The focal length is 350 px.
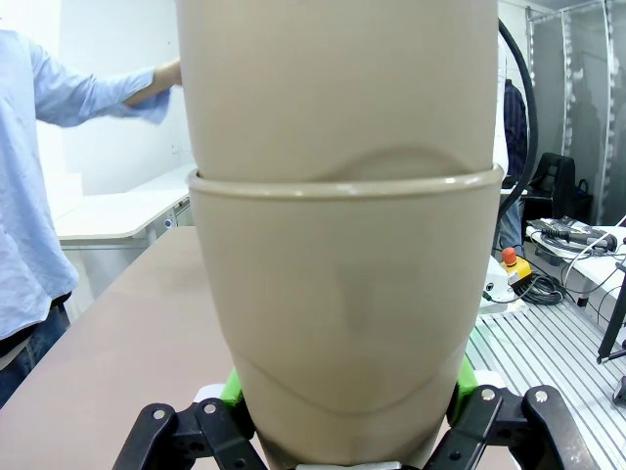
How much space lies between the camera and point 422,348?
0.242ft

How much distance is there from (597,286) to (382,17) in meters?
0.95

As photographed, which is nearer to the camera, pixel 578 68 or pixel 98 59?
pixel 98 59

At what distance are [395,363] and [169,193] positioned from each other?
5.079ft

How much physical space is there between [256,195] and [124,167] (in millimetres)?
2603

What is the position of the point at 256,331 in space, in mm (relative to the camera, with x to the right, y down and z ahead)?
(-12, 20, 76)

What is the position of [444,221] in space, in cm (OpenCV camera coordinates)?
(2.4, -0.4, 6.2)

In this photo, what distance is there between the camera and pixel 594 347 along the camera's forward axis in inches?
23.09

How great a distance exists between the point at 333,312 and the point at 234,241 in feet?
0.08

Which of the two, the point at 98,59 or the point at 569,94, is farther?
the point at 569,94

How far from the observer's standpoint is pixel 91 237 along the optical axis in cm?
96.6

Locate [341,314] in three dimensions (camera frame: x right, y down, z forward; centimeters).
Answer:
(0.6, 1.4, 6.8)

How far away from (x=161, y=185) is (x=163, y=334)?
1962mm

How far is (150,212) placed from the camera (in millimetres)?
1180

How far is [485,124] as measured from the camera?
0.06 metres

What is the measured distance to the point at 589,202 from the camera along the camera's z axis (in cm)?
248.5

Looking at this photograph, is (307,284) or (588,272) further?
(588,272)

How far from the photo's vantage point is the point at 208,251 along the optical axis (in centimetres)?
7.7

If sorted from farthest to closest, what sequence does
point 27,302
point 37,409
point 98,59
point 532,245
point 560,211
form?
point 560,211, point 98,59, point 532,245, point 27,302, point 37,409

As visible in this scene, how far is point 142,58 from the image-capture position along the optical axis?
7.617 feet

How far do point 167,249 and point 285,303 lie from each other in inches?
32.04

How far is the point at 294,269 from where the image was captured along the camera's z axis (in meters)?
0.07

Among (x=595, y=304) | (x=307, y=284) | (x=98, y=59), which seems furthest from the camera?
(x=98, y=59)
